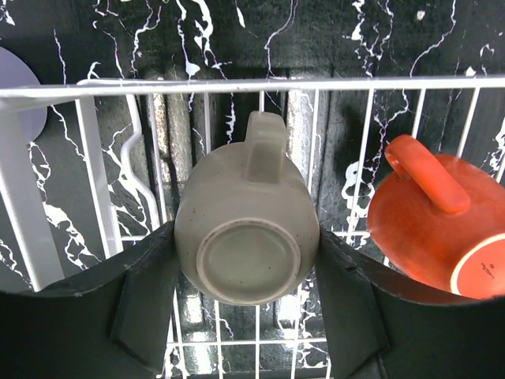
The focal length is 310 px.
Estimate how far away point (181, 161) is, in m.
0.201
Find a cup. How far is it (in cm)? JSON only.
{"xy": [248, 225], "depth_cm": 11.2}
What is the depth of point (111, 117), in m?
0.188
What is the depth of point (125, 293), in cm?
7.9
